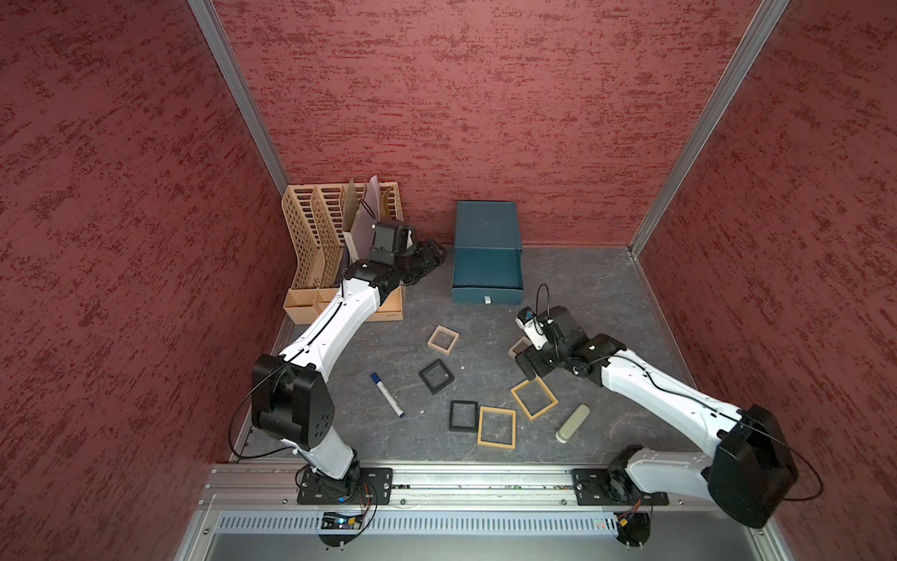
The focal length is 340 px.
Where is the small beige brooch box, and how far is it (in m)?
(444, 341), 0.990 m
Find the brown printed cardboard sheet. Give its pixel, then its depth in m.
(350, 199), 0.965 m
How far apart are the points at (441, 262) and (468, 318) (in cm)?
34.2
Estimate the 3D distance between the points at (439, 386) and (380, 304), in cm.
38.4
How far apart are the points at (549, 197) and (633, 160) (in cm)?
25.8
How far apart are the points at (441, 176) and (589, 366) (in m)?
0.713
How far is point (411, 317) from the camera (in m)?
1.044
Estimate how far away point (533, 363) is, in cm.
74.8
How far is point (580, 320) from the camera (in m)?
1.073
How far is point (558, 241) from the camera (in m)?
1.263
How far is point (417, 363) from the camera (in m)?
0.949
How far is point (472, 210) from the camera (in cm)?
111.3
